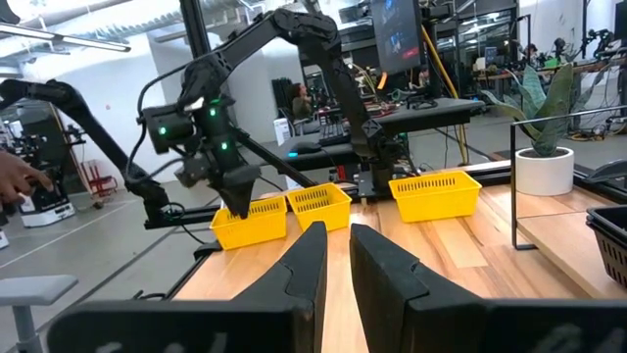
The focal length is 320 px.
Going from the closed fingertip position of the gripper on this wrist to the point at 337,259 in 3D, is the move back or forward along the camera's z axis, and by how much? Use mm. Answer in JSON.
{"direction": "forward", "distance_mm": 422}

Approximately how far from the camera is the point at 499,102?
24.93 inches

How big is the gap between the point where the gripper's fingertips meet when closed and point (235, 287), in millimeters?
447

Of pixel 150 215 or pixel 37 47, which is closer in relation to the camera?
pixel 150 215

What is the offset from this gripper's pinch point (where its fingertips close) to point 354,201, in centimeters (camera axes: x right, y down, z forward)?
(9.1, 3.9, 67.3)

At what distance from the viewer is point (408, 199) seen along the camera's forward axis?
601 millimetres

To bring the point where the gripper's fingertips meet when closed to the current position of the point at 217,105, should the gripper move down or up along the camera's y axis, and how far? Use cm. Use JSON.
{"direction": "up", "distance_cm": 14.2}

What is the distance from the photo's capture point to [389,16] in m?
1.250

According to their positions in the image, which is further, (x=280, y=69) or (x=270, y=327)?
(x=280, y=69)

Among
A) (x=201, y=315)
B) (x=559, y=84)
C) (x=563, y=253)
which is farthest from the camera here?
(x=559, y=84)

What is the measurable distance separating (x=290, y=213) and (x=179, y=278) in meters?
0.303

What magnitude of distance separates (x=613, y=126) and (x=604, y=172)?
3.848m

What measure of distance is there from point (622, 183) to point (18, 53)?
6.410 metres

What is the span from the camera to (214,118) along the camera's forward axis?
21.21 inches

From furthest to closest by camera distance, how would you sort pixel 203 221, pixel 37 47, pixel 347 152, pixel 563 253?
pixel 37 47, pixel 347 152, pixel 203 221, pixel 563 253

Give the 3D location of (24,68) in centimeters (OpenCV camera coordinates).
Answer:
(-414.8, -158.4, 455.0)

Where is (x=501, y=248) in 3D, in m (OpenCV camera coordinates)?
(0.280, 0.104, 0.468)

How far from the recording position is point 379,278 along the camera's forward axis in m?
0.074

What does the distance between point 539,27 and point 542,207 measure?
4.673 meters

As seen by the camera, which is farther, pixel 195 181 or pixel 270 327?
pixel 195 181

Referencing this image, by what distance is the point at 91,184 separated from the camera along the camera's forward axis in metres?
4.475

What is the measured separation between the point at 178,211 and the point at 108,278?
213.2cm

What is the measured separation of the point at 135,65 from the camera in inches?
191.45

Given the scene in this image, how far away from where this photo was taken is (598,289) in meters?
0.298

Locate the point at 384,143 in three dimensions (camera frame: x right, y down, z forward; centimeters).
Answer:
(16.3, -7.8, 72.3)

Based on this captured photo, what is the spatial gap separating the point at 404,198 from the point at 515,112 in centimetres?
26.8

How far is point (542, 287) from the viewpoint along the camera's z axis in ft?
1.225
